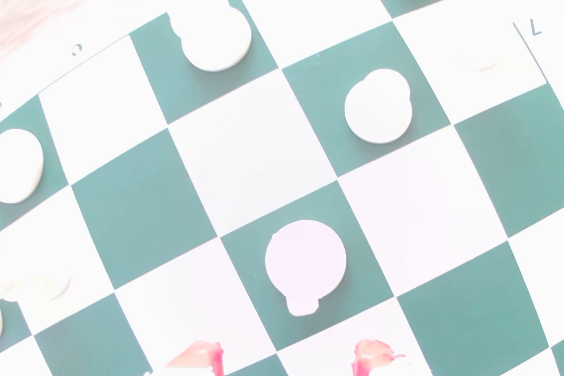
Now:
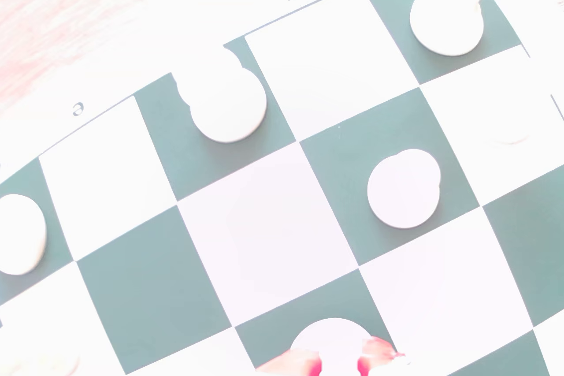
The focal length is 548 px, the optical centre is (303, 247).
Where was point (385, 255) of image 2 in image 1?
[362, 167]
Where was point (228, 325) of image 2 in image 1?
[214, 235]
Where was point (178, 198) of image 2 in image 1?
[169, 121]
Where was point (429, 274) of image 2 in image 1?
[405, 186]
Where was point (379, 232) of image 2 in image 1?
[356, 147]
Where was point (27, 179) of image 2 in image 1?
[27, 114]
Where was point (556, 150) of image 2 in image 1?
[524, 78]
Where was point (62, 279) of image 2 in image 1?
[57, 203]
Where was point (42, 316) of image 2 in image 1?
[37, 241]
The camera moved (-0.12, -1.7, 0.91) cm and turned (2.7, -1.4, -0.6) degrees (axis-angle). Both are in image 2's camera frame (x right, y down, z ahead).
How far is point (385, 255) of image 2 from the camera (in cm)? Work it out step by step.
Same point in image 1: (362, 167)
Lens distortion: small
Without the rotation = (362, 167) rotated by (-2.7, 1.4, 0.6) degrees = (376, 194)
Disparity in y = 194 − 255 = -61 px
Pixels from centre = 194 − 247 = -53 px
Depth = (focal length × move down − pixels from centre × move ahead) / disparity = (548 × (-1.7) − (-53) × 0.91) / (-61) = (-931.6 − (-48.23)) / (-61) = -883.37 / (-61) = 14.5 cm
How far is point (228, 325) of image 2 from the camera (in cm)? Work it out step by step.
Same point in image 1: (214, 235)
Lens distortion: small
Without the rotation = (214, 235) rotated by (-2.7, 1.4, 0.6) degrees = (228, 260)
Disparity in y = 260 − 325 = -65 px
Pixels from centre = 260 − 247 = 13 px
Depth = (focal length × move down − pixels from centre × move ahead) / disparity = (548 × (-1.7) − 13 × 0.91) / (-65) = (-931.6 − 11.83) / (-65) = -943.43 / (-65) = 14.5 cm
